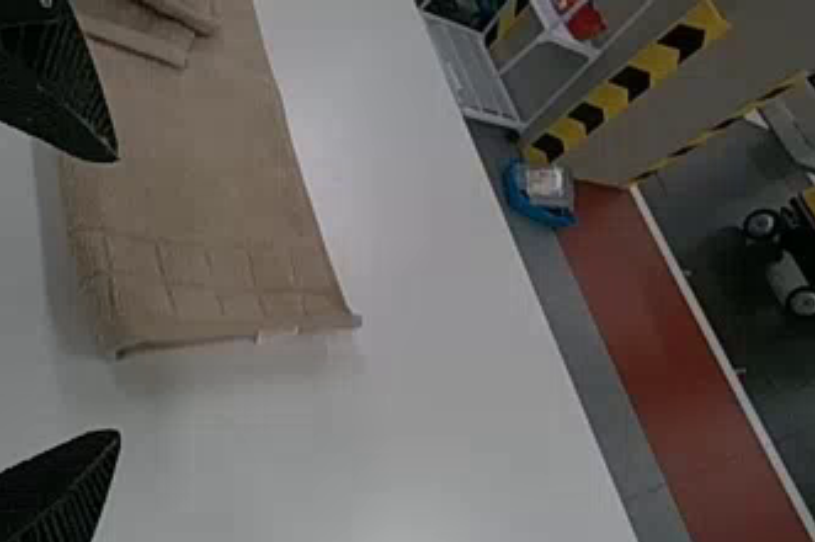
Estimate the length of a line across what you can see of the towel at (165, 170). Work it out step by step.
Real span ≈ 15.9 cm
Endpoints: (59, 183), (294, 155)
Span in pixels = sqrt((294 - 59)^2 + (183 - 155)^2) = 237 px
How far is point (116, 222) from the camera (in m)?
0.297
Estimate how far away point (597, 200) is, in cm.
251.4
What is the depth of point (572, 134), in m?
2.182
